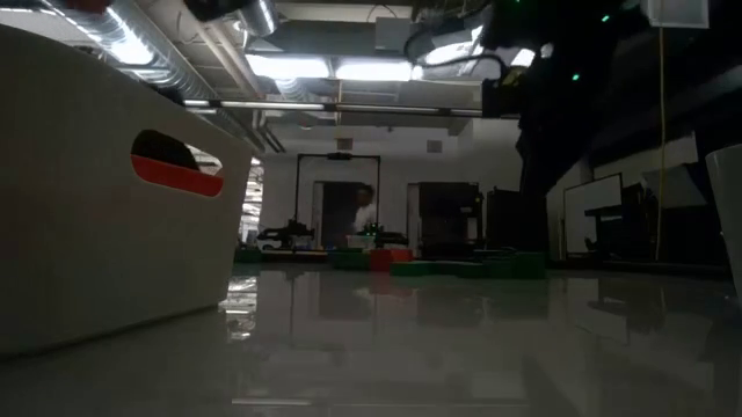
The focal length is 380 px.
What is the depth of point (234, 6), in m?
0.30
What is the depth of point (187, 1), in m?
0.29
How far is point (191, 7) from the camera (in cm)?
29.6
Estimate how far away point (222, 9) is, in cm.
30.2
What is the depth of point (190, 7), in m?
0.30
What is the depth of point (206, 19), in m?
0.30
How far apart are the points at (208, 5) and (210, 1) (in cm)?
0.5
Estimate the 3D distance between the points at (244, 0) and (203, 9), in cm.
3.5
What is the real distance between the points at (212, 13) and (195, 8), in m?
0.01
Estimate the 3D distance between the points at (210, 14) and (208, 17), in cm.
0.4
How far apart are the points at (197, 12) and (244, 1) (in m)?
0.04
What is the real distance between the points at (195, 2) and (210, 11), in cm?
1.2
